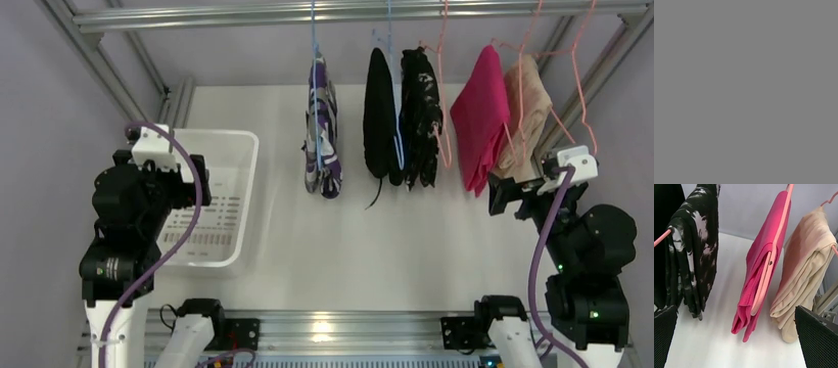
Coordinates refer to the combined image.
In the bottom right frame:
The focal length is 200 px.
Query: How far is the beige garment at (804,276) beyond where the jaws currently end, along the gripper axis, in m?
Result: 0.144 m.
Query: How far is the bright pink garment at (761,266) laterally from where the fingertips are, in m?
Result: 0.038 m right.
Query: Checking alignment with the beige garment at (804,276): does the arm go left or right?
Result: Right.
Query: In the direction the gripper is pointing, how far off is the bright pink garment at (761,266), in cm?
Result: 12.7 cm.
